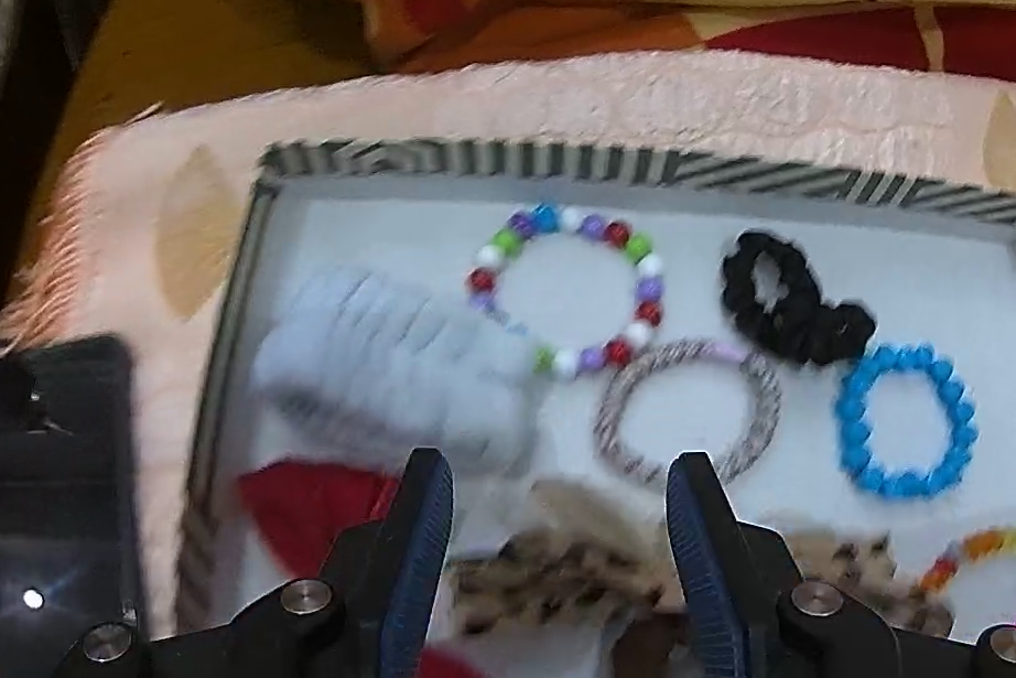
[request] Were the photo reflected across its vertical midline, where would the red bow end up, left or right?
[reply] Right.
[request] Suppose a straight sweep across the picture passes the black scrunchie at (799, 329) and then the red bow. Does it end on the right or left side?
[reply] Left.
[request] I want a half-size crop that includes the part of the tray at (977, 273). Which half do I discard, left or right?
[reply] Left.
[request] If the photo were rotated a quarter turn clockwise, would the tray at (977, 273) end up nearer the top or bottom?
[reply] Bottom.
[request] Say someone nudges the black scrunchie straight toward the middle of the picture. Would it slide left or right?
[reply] Left.
